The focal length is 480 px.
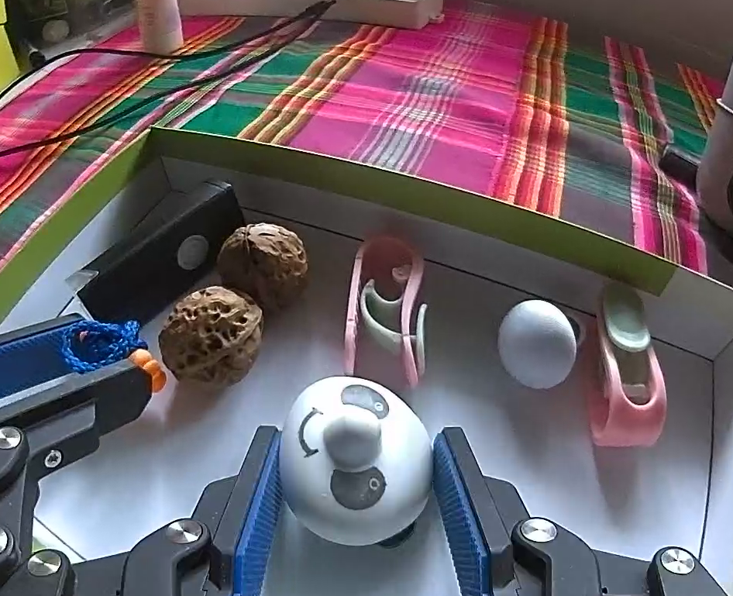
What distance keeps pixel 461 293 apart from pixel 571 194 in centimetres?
8.7

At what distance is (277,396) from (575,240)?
0.104m

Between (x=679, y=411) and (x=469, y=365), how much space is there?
0.076m

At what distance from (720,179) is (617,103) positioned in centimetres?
12.3

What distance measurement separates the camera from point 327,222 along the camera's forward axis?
0.177 m

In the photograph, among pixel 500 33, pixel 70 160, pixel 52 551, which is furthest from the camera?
pixel 500 33

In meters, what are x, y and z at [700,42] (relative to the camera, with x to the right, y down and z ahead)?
(0.352, -0.274, 0.357)

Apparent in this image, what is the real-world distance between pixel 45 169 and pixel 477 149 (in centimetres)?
24.1

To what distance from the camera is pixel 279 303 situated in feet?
0.478

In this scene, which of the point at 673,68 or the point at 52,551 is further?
the point at 673,68

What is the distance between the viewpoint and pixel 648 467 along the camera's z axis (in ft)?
0.399

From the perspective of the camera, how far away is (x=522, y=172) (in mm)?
211

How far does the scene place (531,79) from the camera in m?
0.282

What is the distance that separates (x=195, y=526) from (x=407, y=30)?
0.360m

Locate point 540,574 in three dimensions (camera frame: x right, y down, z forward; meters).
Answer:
(0.030, 0.047, 0.068)

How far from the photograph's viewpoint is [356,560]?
0.110 meters

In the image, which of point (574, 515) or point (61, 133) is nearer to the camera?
point (574, 515)

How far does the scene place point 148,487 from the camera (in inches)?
4.71

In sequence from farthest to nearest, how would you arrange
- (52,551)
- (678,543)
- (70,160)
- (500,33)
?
(500,33) > (70,160) > (678,543) > (52,551)

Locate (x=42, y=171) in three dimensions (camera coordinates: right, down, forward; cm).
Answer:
(-18.8, -7.6, 22.5)

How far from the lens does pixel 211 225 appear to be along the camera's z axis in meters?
0.157

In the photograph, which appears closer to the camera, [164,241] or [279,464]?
[279,464]

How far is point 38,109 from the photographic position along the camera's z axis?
0.278 m
